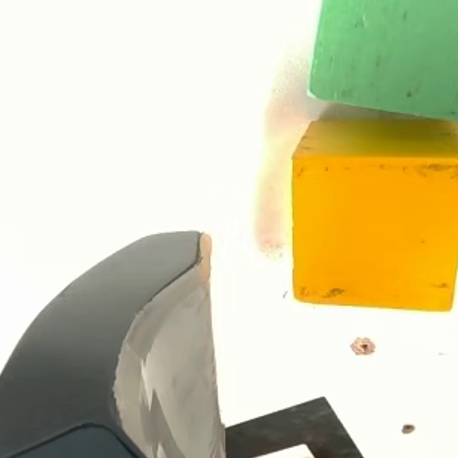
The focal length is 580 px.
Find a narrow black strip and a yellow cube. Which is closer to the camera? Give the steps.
Narrow black strip: pixel (309, 424), depth ≈ 22.5 cm
Yellow cube: pixel (379, 185), depth ≈ 13.3 cm
Comparison: 13.3 < 22.5
Answer: yellow cube
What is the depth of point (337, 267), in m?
0.146
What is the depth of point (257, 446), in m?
0.238
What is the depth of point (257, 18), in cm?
16.0
